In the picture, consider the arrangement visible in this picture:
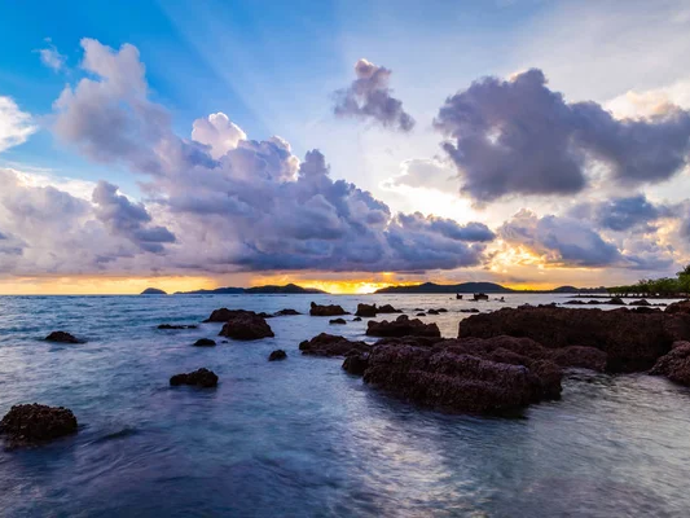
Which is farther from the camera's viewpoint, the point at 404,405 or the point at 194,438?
the point at 404,405

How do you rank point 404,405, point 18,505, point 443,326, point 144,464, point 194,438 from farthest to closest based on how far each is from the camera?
point 443,326 → point 404,405 → point 194,438 → point 144,464 → point 18,505

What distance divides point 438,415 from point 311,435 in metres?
3.33

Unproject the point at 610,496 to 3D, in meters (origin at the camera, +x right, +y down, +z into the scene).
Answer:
(3.83, 3.45, 5.82)

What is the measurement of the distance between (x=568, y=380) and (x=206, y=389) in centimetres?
1239

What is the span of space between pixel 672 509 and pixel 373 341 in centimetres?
2124

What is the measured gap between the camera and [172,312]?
65906 millimetres

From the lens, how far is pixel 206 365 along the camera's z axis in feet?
59.2

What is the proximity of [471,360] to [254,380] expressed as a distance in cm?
797

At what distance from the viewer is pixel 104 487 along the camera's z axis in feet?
19.9

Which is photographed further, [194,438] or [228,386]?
[228,386]

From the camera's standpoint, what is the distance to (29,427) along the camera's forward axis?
815cm

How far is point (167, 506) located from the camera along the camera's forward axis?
5506 mm

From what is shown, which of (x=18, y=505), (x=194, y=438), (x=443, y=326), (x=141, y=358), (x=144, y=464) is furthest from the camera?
(x=443, y=326)

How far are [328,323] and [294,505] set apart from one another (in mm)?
40089

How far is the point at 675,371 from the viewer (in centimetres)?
1395

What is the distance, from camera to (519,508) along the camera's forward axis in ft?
17.8

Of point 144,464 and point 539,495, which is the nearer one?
point 539,495

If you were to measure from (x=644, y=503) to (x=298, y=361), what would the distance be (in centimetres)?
1468

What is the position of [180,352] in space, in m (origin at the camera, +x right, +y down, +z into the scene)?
(-9.28, 5.34, 21.81)

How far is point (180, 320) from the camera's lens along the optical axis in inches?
1932

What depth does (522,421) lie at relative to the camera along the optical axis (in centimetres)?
932

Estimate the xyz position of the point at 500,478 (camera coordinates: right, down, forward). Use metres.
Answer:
(2.48, 3.53, 6.38)
